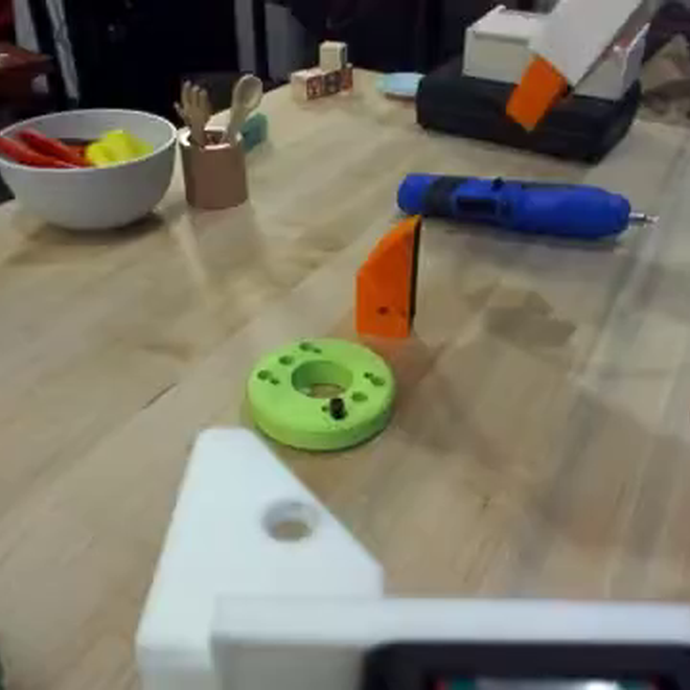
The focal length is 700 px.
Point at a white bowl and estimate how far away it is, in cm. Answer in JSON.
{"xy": [83, 198], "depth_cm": 56.2}
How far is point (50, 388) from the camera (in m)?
0.441
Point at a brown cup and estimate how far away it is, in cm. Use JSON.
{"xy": [215, 163], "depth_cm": 63.3}
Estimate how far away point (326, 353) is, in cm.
44.4
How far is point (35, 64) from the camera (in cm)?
145.0
